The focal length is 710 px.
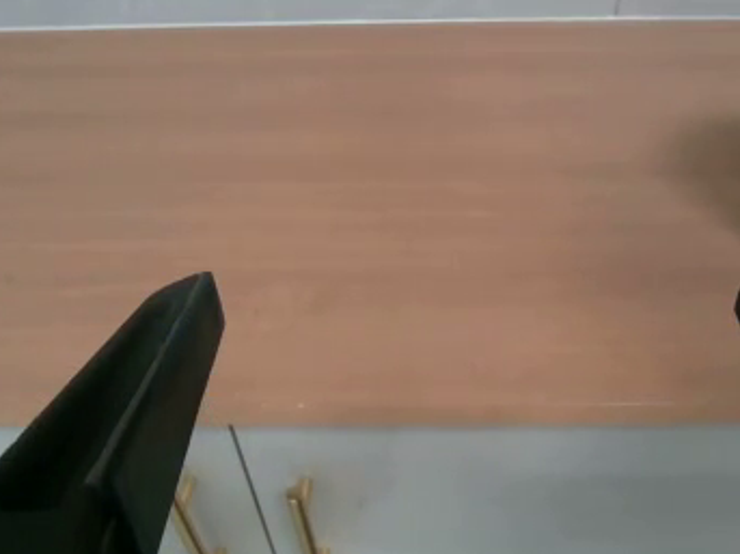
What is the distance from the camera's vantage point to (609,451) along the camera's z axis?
0.431m

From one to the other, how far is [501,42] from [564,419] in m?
0.577

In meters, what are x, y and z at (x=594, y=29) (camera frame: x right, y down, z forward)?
(0.280, -0.308, 0.867)

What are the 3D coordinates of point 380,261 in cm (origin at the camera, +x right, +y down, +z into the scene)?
(0.9, -1.0, 51.0)

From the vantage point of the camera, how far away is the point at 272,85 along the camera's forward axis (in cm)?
76.7

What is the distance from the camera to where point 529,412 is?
0.395 meters

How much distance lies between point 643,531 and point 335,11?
69.9 centimetres

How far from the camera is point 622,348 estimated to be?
42.6 centimetres

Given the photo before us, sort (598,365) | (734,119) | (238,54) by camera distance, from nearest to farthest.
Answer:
(598,365) → (734,119) → (238,54)

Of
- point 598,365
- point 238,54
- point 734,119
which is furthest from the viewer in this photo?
point 238,54

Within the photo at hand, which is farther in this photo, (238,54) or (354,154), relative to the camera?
(238,54)

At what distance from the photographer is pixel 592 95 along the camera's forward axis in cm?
71.9

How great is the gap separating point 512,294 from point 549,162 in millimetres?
187

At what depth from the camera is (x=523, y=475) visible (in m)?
0.451

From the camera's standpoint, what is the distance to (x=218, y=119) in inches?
27.81

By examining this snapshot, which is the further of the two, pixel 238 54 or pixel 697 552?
pixel 238 54

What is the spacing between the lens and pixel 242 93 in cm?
75.5

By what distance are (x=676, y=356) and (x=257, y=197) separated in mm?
347

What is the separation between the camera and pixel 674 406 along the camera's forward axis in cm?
38.8

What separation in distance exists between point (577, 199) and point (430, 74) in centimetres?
28.0

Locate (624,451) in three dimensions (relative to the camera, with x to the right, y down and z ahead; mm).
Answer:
(164, 112, 430)

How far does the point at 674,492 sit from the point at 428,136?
377 mm
